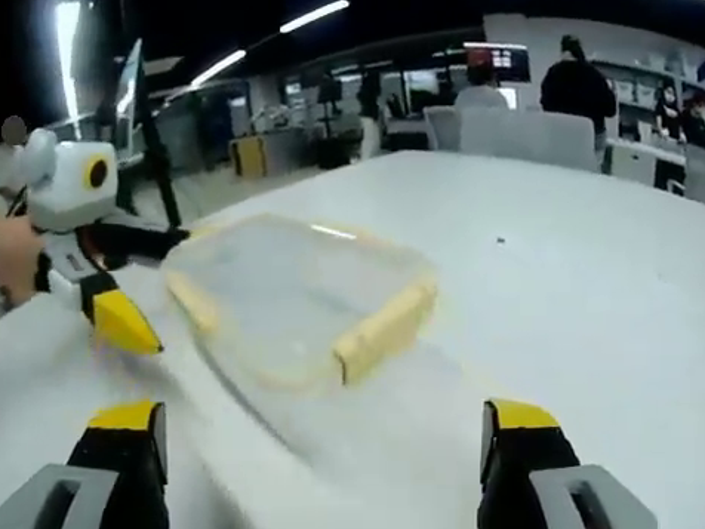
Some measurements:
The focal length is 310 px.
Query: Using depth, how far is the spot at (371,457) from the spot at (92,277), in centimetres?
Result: 19.0cm
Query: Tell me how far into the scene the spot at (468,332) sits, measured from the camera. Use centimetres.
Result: 21.4cm
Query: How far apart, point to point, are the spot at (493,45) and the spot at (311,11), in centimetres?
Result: 250.1cm
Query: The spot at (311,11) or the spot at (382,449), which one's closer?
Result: The spot at (382,449)
